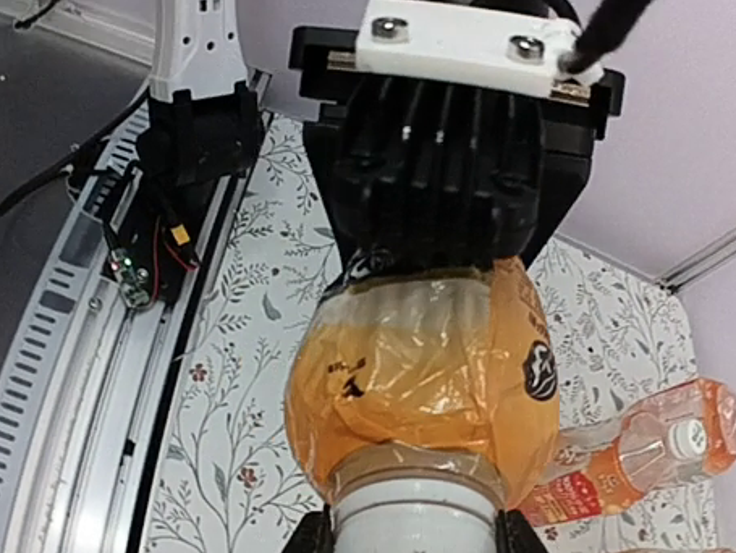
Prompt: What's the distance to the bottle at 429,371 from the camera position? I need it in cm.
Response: 9.7

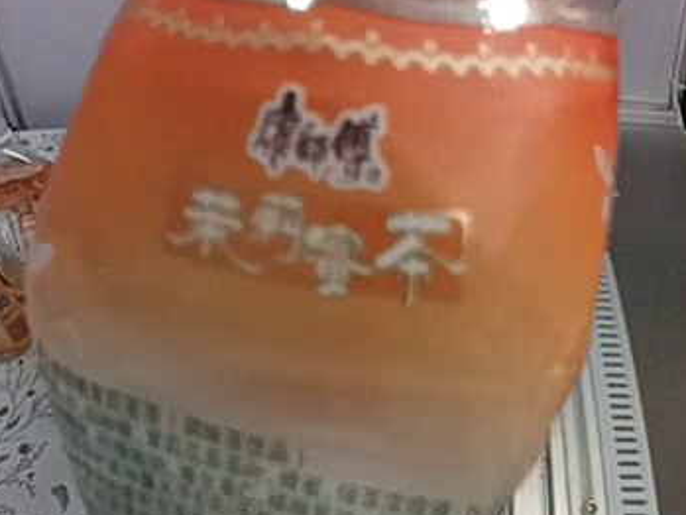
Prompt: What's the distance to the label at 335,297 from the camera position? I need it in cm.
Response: 4.9

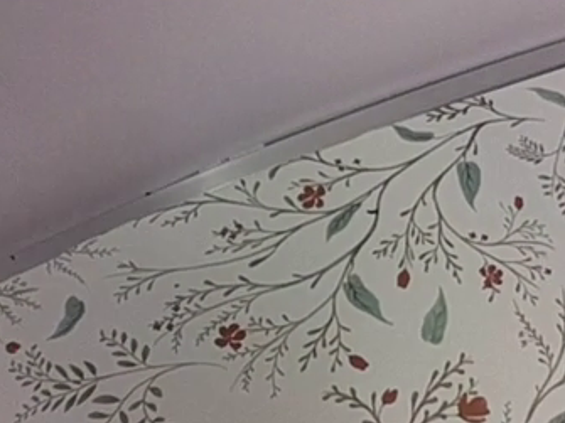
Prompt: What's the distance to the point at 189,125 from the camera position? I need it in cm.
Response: 31.8

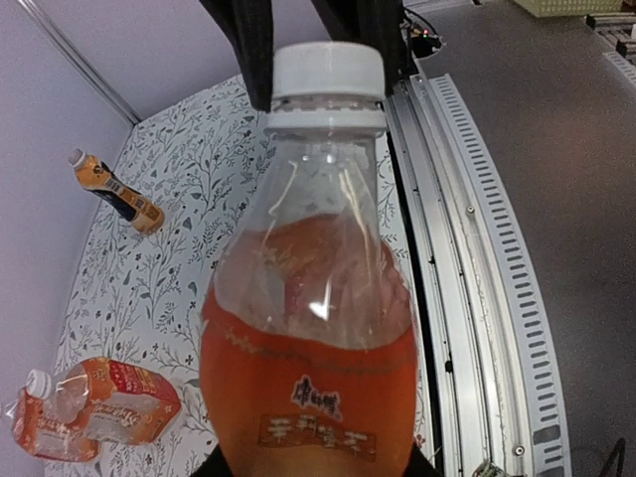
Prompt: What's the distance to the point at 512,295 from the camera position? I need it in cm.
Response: 31.7

